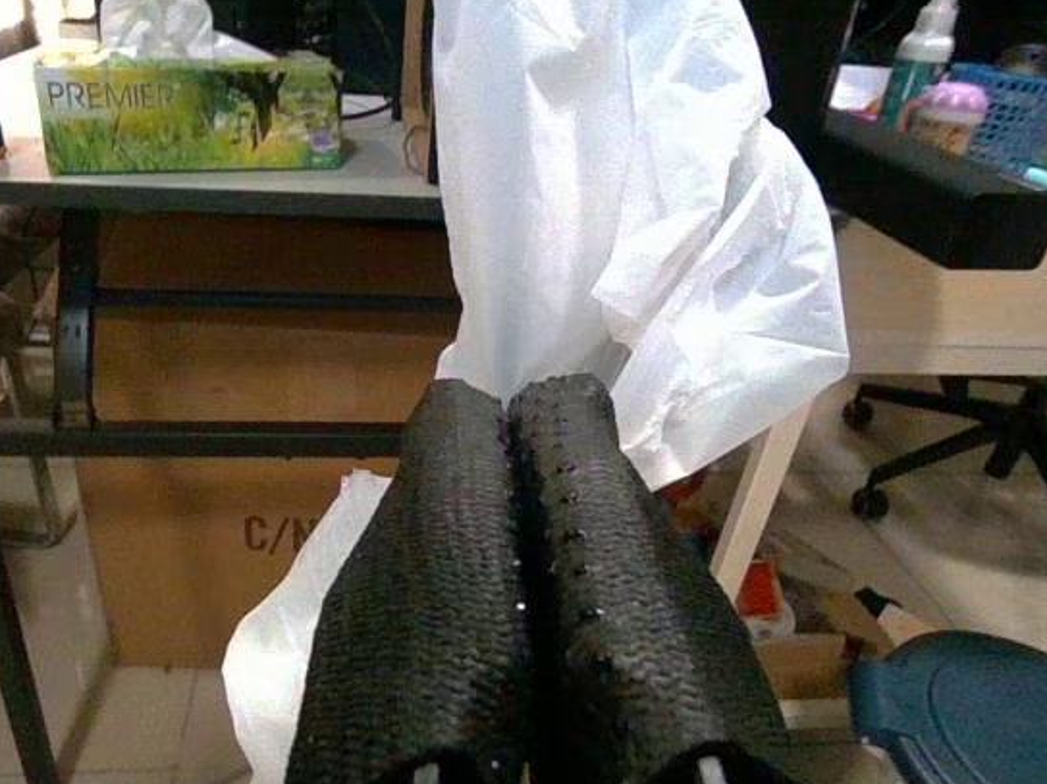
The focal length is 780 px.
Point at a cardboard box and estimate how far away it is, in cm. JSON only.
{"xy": [118, 114], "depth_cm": 47.3}
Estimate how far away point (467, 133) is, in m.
0.105
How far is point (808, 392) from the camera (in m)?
0.113
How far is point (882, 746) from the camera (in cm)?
63.3
